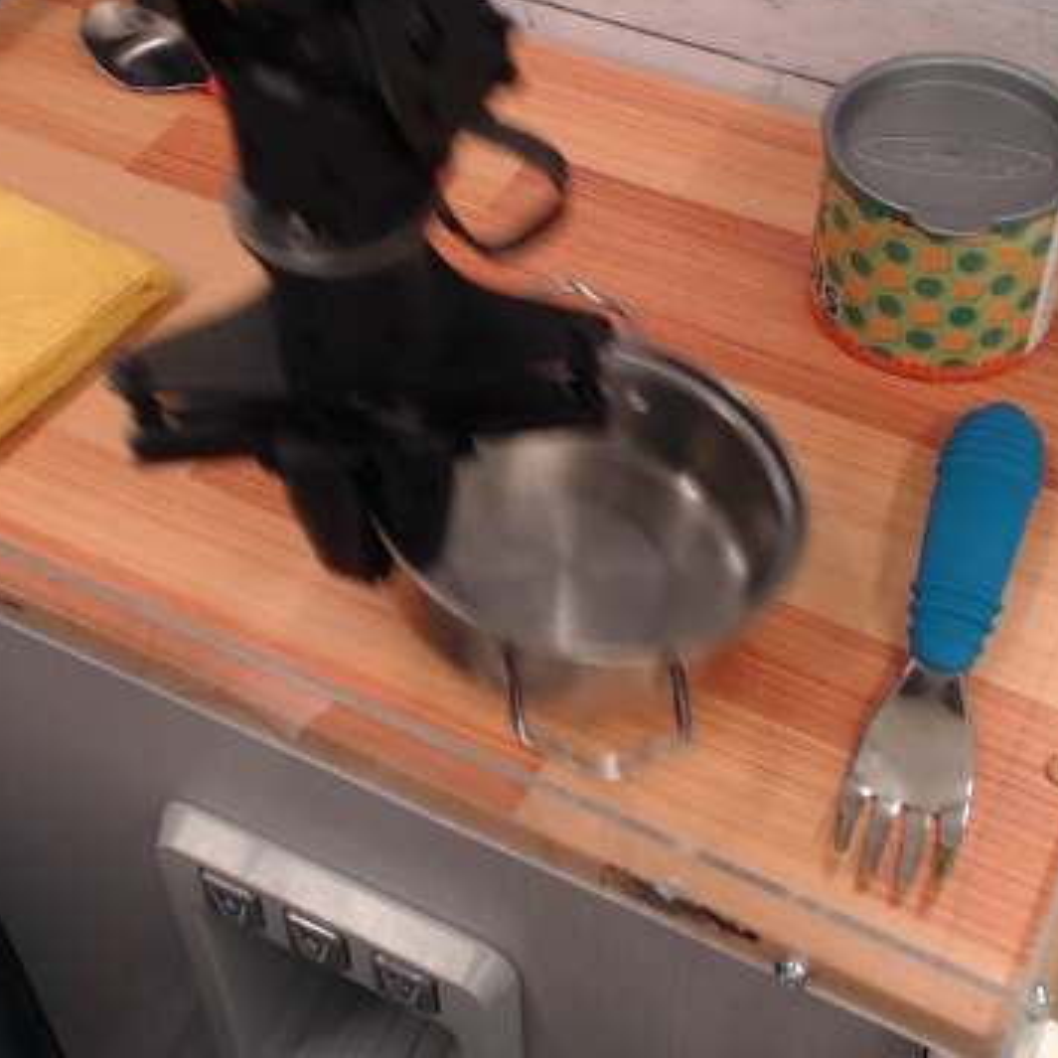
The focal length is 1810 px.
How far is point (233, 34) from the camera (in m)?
0.316
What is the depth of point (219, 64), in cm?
31.2
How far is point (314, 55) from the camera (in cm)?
31.1
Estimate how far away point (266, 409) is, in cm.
38.5
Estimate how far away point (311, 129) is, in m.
0.312
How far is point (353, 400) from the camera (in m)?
0.364
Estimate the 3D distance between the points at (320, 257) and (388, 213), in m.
0.015
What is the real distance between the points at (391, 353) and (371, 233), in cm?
3.7
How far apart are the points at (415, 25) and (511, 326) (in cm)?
7.9
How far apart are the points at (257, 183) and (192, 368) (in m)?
0.055
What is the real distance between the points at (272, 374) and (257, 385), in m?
0.004
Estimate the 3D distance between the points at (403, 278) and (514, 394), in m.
0.052
